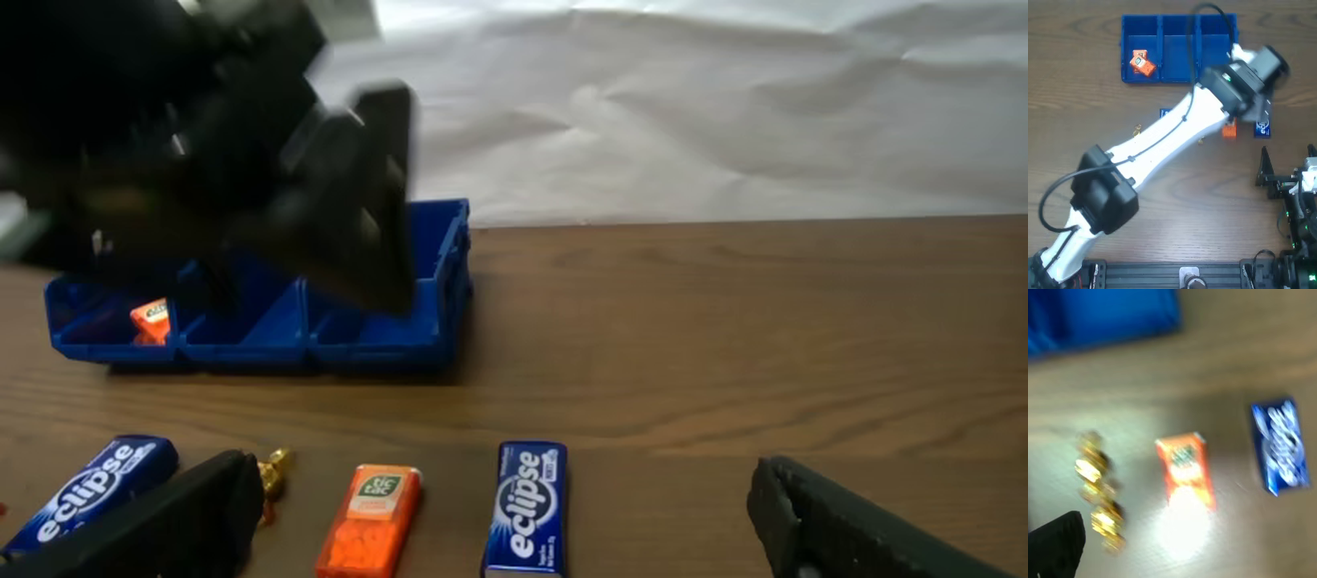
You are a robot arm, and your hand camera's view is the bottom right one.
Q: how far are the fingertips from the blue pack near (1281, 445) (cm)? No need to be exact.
The fingertips are 13 cm from the blue pack near (1281, 445).
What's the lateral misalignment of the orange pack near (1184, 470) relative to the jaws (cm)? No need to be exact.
About 2 cm left.
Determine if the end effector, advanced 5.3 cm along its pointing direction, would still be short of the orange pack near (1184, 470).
yes
